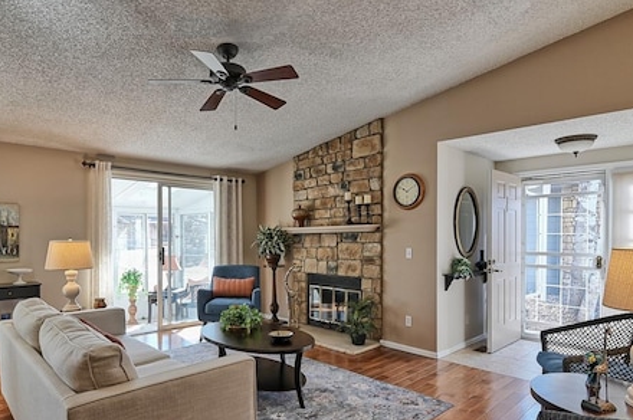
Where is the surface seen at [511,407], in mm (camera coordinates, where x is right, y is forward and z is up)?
(1484, 2991, -1516)

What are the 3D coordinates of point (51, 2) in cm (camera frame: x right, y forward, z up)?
(-157, 248, 121)

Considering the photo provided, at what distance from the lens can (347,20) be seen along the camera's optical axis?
118 inches

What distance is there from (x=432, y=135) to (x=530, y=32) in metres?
1.32

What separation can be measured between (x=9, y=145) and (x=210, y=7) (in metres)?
3.18

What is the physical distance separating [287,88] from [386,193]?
69.0 inches

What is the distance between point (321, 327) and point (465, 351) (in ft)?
6.24

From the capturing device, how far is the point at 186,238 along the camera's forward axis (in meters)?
5.90

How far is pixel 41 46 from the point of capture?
2.89 metres

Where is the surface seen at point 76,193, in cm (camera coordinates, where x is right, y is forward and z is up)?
(-286, 481, 18)

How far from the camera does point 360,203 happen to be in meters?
5.06

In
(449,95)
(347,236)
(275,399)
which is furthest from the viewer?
(347,236)

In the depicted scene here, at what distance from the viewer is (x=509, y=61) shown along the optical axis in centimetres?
386

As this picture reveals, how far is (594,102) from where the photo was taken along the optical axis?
338 cm

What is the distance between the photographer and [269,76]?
111 inches

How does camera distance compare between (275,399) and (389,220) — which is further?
(389,220)

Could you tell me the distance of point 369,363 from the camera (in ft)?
13.4

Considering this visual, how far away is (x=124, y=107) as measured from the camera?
390cm

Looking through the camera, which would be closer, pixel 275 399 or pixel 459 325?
pixel 275 399

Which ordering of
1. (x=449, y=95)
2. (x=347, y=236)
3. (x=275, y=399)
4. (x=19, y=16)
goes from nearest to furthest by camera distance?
(x=19, y=16) → (x=275, y=399) → (x=449, y=95) → (x=347, y=236)

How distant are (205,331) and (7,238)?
8.66 ft

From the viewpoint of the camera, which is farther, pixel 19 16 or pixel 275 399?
pixel 275 399

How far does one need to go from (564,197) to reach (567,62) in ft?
6.47
